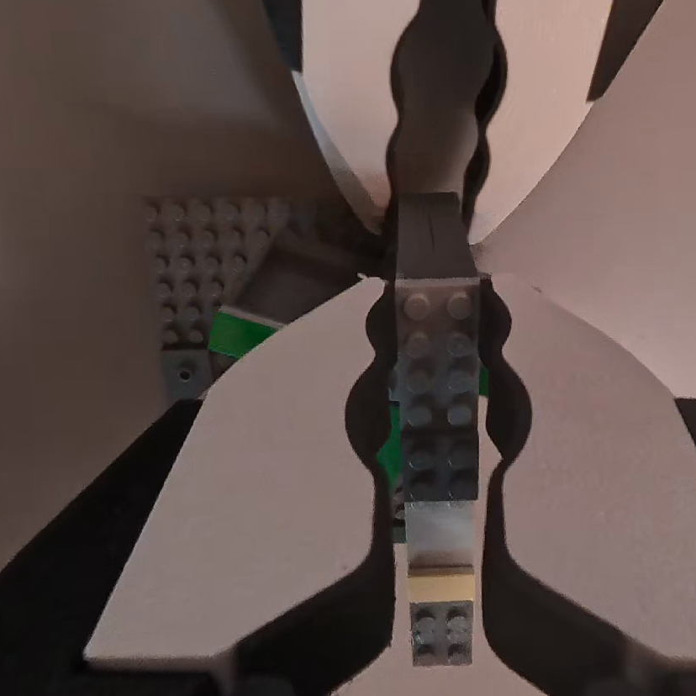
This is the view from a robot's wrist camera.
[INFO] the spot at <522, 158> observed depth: 0.170 metres
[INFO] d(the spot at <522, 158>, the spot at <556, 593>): 0.130 metres
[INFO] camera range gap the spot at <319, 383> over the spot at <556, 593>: 0.033 metres
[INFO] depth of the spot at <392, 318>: 0.126 metres
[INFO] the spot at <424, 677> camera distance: 0.270 metres
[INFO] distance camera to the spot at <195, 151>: 0.236 metres
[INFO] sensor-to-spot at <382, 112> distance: 0.165 metres
